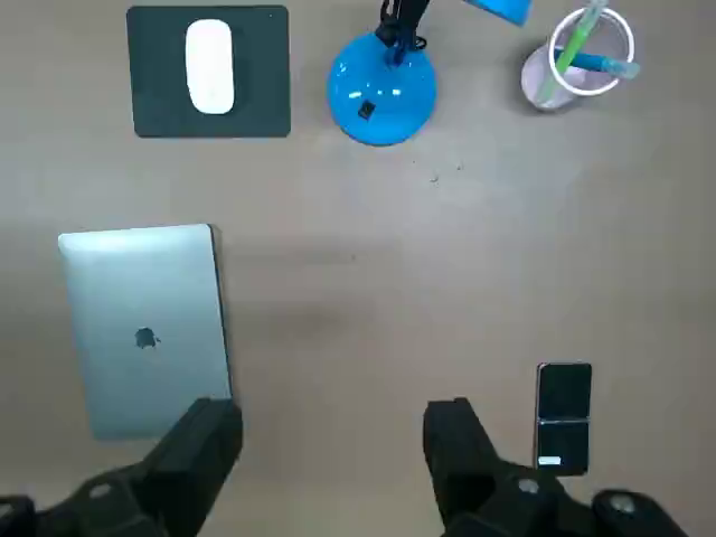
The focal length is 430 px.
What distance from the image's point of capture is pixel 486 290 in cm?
58.7

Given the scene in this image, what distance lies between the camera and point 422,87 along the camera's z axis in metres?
0.542

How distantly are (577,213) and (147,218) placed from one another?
57.7 centimetres

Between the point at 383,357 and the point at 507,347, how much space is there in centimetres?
17.2

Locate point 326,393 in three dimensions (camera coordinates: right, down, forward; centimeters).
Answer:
(-5.0, 17.0, 61.3)

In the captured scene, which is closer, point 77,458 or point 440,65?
point 440,65

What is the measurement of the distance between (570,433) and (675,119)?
44.4cm

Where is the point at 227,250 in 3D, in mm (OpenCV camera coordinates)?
(-181, -31, 587)

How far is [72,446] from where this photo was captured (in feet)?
2.082

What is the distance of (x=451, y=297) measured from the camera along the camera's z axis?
0.589 m

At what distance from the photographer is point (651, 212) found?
1.860 ft

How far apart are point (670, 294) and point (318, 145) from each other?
0.515 metres

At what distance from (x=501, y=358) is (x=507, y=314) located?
2.46 inches

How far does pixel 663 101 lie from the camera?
21.54 inches

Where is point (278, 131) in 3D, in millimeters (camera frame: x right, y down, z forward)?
(-109, -185, 563)

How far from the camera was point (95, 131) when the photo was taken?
56.8 centimetres

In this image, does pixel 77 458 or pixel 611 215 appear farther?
pixel 77 458

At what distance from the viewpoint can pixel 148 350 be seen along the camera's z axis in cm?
60.7

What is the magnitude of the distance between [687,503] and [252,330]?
26.67 inches

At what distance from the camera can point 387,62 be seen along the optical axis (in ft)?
1.747

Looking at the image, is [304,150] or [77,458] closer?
[304,150]
